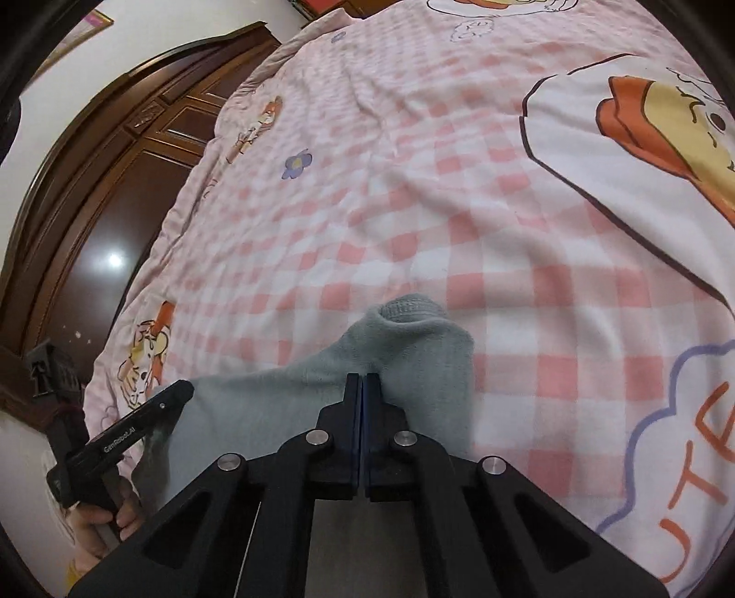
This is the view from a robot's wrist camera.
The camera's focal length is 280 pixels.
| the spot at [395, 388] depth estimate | 4.0 inches |
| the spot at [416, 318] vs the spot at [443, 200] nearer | the spot at [416, 318] |
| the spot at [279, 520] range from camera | 1.8 inches |
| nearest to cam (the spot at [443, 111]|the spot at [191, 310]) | the spot at [443, 111] |
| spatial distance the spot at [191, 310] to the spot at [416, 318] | 11.8 inches |
